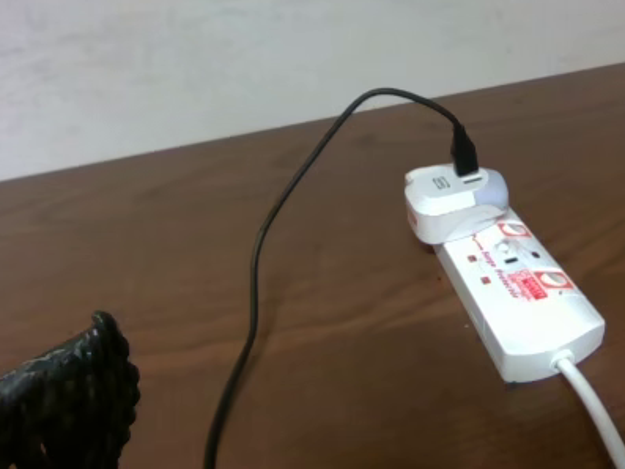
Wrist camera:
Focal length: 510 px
the white plug block near column 536, row 320 lateral offset from jaws: Right 3 inches.
forward reach from the gripper tips to the white plug block near column 536, row 320: 6 inches.
